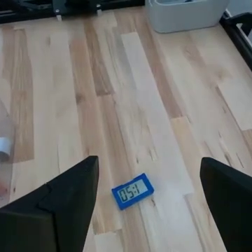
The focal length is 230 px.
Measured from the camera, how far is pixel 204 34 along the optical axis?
0.579 metres

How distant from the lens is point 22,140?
42.7 centimetres

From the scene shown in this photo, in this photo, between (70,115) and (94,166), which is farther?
(70,115)

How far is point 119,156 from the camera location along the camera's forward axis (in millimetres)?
411

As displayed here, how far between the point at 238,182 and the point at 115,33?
22.36 inches

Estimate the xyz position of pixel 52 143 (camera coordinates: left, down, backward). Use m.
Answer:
(0.137, 0.032, -0.424)

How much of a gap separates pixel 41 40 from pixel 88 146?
0.319 metres

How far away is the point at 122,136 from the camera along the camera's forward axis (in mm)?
431

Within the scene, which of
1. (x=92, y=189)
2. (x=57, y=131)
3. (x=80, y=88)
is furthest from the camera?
(x=80, y=88)

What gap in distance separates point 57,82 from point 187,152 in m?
0.312

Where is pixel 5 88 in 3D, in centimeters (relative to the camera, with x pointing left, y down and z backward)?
(26.0, -8.1, -49.0)

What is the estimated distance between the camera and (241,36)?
1.827 feet

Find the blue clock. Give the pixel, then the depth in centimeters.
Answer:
[133,190], 36.6 centimeters

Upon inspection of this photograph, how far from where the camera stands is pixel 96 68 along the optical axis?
1.701ft

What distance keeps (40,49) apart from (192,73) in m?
0.364

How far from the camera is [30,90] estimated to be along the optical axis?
48.8cm

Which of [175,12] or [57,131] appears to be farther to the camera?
[175,12]

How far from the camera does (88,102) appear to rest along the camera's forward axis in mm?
471
